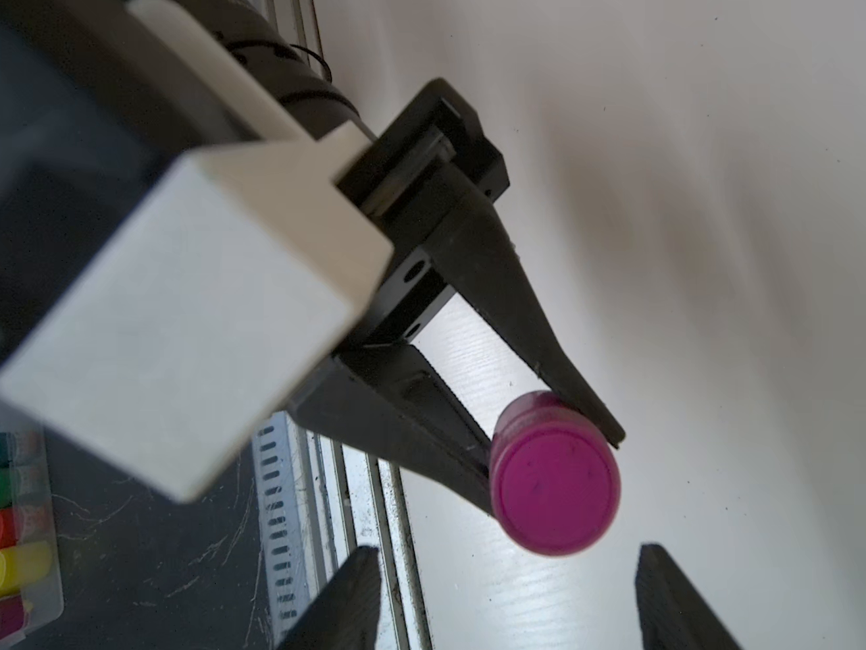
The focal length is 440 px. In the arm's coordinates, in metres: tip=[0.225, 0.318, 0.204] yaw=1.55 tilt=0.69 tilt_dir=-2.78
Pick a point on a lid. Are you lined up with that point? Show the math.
Lid: at (556, 494)
Going straight down, the gripper lands at: (526, 549)
Error right in the picture ≈ 0.008 m
Error up in the picture ≈ 0.013 m
Picture right, in the arm's axes = (cos(yaw), sin(yaw)) = (cos(1.55), sin(1.55)) = (0.021, 1.000)
Picture up, in the arm's axes = (-sin(yaw), cos(yaw)) = (-1.000, 0.021)
Move = error right * picture right + error up * picture up = 0.008 * (0.021, 1.000) + 0.013 * (-1.000, 0.021) = (-0.013, 0.008) m
New position = tip + move = (0.225, 0.318) + (-0.013, 0.008) = (0.212, 0.326) m
Distance to move = sqrt((-0.013)^2 + 0.008^2) = 0.015 m
Lined up (within 0.02 m)? 0.015 < 0.02, so yes
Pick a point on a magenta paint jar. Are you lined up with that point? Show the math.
Magenta paint jar: at (520, 413)
Going straight down, the gripper lands at: (526, 549)
Error right in the picture ≈ -0.004 m
Error up in the picture ≈ 0.032 m
Picture right, in the arm's axes = (cos(yaw), sin(yaw)) = (cos(1.55), sin(1.55)) = (0.021, 1.000)
Picture up, in the arm's axes = (-sin(yaw), cos(yaw)) = (-1.000, 0.021)
Move = error right * picture right + error up * picture up = -0.004 * (0.021, 1.000) + 0.032 * (-1.000, 0.021) = (-0.032, -0.003) m
New position = tip + move = (0.225, 0.318) + (-0.032, -0.003) = (0.193, 0.315) m
Distance to move = sqrt((-0.032)^2 + (-0.003)^2) = 0.032 m
Lined up (within 0.02 m)? 0.032 >= 0.02, so no
